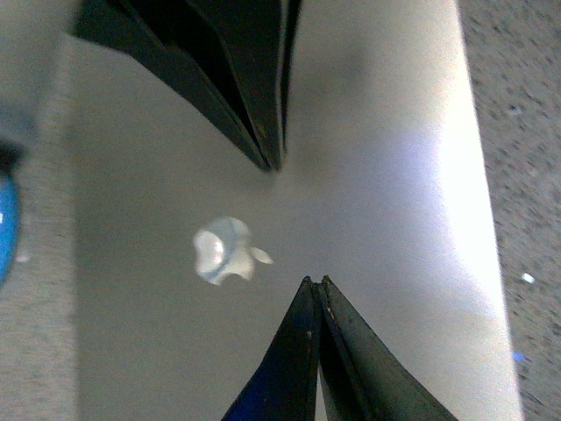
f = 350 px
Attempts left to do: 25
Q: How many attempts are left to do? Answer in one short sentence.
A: There are 25 attempts left to do.
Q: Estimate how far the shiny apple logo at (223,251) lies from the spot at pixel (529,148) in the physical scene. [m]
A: 0.139 metres
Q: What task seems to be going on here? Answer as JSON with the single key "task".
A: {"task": "reaching toward a laptop with a gripper"}
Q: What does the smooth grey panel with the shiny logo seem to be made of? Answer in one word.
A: Metal
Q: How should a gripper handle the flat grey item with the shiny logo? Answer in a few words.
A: Gently, without scratching or dropping it
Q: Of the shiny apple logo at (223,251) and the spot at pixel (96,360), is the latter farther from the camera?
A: Yes
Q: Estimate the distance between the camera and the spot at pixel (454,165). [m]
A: 0.129 metres
